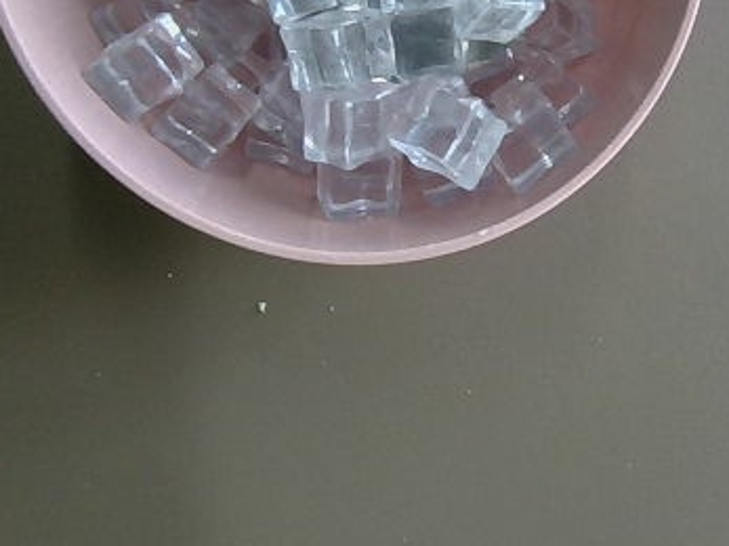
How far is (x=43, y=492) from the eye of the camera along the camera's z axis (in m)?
0.375

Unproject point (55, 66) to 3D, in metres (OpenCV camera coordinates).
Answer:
(-0.084, -0.057, 0.278)

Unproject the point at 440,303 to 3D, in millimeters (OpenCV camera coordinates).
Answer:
(29, 12, 369)

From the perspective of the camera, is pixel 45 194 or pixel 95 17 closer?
pixel 95 17

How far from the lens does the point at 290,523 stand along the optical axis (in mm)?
377

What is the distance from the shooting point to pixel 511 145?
28.7 cm

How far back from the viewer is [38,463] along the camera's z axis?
0.374m

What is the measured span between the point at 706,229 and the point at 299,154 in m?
0.163

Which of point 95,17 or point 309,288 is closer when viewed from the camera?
point 95,17

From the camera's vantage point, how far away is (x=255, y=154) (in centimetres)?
32.4

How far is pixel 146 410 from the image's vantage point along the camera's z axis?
1.221 ft

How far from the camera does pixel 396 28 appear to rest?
10.99 inches

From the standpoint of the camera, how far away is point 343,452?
1.228 ft

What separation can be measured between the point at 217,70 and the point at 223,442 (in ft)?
0.467

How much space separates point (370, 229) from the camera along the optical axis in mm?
298

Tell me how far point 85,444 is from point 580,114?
8.50 inches

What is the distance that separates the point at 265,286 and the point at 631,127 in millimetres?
157

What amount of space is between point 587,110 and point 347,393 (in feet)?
0.473

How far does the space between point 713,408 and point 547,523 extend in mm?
80

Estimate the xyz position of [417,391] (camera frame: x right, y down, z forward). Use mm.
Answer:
(20, 45, 372)
